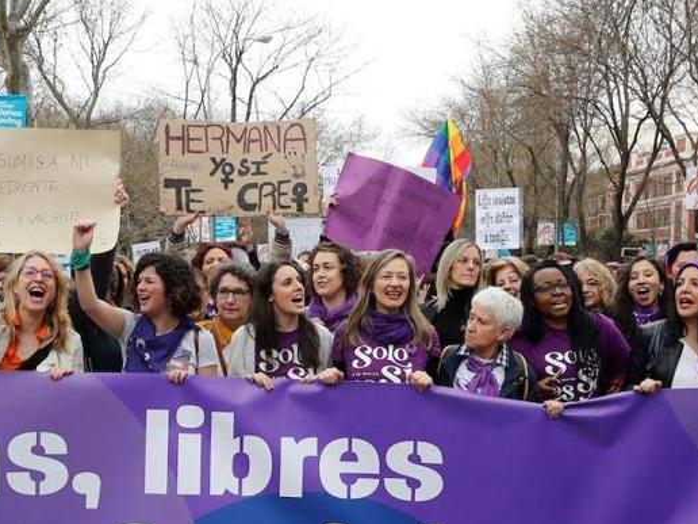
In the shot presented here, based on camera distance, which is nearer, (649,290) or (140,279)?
(140,279)

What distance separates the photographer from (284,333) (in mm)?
4390

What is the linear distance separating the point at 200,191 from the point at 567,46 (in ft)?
70.7

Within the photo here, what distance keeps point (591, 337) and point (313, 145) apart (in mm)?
2818

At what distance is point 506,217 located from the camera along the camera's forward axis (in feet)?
51.6

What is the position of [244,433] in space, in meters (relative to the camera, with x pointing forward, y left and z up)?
(4.01, 0.39, -0.63)

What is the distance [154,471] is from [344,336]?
37.1 inches

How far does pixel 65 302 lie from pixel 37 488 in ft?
2.36

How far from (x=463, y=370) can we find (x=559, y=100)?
27738 millimetres

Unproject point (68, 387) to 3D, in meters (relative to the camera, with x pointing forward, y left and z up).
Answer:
(4.00, 1.04, -0.47)

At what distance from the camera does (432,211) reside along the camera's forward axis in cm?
660

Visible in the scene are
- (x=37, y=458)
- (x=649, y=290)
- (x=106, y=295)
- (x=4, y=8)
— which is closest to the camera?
(x=37, y=458)

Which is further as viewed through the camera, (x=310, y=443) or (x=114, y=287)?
(x=114, y=287)

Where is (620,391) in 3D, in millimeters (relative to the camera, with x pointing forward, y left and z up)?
(4481, -1084, -520)

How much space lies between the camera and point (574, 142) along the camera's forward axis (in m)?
41.4

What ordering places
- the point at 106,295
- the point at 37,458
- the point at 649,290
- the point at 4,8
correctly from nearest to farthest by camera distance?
the point at 37,458 < the point at 106,295 < the point at 649,290 < the point at 4,8

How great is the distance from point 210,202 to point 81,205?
6.43ft

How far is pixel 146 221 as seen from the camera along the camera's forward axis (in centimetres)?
4359

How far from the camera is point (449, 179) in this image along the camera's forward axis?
37.2ft

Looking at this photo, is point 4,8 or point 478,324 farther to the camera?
point 4,8

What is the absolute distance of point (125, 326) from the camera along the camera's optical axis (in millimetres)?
4524

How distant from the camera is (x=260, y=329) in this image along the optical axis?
14.4ft

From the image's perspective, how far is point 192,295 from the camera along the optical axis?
4.36 m
